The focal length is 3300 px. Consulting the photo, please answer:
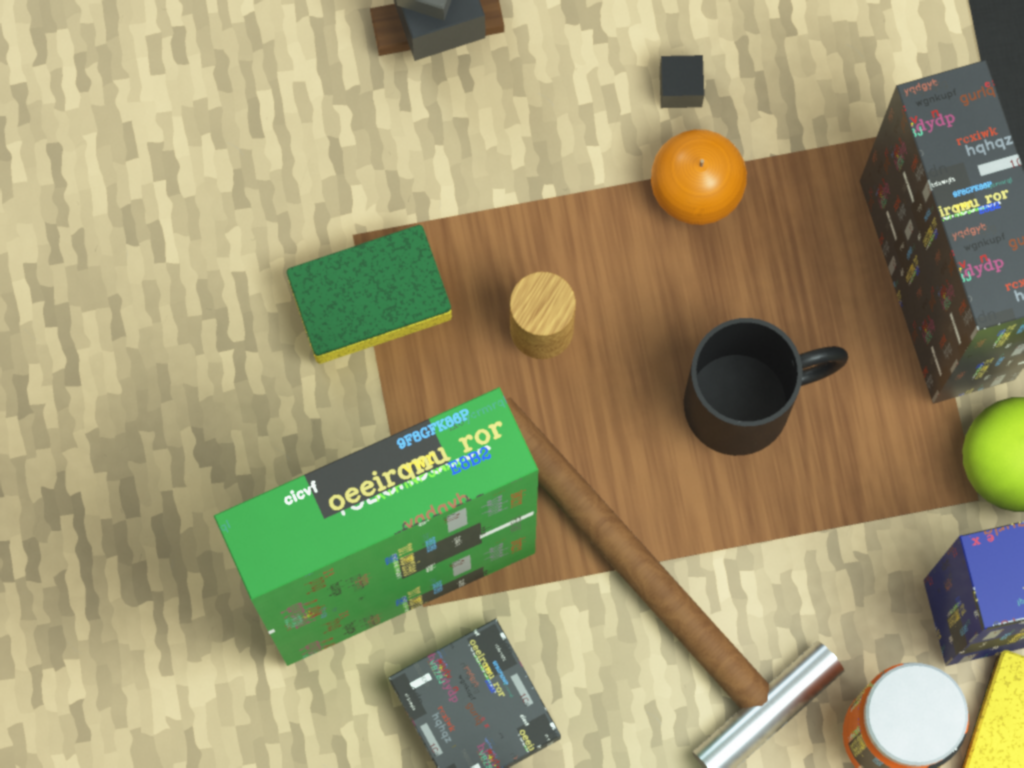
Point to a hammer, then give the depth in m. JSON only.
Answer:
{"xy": [684, 616], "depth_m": 2.149}

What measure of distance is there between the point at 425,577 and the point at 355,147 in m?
0.334

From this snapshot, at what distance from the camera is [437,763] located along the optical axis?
212.9 cm

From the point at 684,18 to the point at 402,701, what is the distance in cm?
50.9

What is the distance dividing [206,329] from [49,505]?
6.20 inches

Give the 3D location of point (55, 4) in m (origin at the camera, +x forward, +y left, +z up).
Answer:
(2.264, 0.313, 0.261)

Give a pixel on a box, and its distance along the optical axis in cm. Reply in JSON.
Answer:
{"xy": [475, 703], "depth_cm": 213.7}

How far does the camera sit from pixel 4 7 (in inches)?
89.11

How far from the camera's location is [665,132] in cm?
224.5

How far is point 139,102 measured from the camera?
88.55 inches

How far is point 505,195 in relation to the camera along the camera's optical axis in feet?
7.334

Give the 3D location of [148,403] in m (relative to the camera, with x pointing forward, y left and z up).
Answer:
(2.206, 0.243, -0.013)

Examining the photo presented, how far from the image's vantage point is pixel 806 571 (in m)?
2.182

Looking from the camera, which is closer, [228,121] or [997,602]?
[997,602]

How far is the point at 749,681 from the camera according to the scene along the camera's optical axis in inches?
84.25

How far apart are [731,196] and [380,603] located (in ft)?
1.187

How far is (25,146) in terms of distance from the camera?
7.359 feet

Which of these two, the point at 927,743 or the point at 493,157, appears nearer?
the point at 927,743
